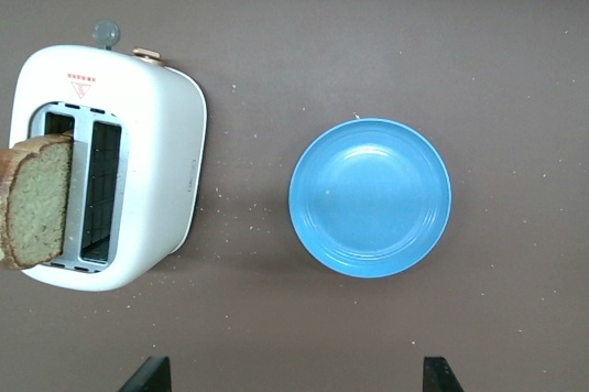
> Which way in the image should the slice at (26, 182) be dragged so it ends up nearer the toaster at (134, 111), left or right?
right
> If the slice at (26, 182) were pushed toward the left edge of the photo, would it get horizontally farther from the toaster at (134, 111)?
yes
